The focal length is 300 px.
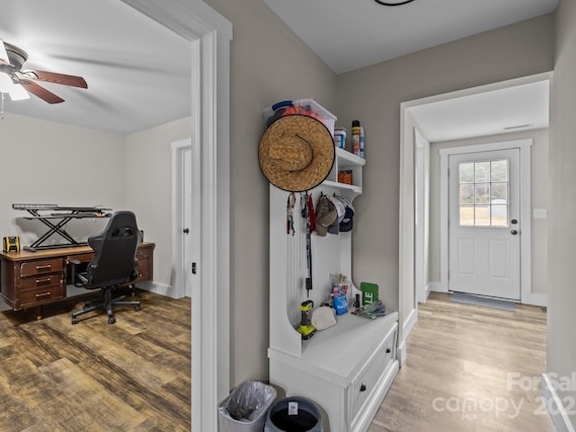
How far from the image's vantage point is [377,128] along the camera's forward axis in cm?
233

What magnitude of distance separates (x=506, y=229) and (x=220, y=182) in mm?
4012

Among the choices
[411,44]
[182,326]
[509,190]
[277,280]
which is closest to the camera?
[277,280]

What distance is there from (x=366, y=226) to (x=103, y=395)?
2120 millimetres

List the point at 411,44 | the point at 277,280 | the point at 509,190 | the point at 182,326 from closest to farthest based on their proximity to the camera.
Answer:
the point at 277,280 → the point at 411,44 → the point at 182,326 → the point at 509,190

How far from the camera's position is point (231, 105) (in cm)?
147

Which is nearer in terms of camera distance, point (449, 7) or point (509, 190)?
point (449, 7)

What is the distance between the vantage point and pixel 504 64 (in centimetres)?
188

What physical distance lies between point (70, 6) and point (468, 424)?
10.4 ft

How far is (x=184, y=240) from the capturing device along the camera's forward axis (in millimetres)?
4013

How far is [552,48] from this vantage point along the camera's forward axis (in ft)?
5.78

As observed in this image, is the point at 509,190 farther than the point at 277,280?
Yes

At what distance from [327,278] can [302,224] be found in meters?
0.61

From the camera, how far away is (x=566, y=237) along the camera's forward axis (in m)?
1.55

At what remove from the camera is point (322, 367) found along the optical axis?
4.88 feet

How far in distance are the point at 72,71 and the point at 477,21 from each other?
2.95 m

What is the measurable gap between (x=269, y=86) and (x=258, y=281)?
1.09 metres

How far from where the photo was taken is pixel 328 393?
147 centimetres

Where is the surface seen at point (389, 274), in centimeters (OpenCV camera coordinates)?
(76, 44, 230)

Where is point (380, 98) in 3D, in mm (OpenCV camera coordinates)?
(701, -895, 2316)

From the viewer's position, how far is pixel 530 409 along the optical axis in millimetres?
1830

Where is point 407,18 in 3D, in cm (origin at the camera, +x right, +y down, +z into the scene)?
(71, -117, 180)

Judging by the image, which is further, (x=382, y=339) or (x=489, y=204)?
(x=489, y=204)
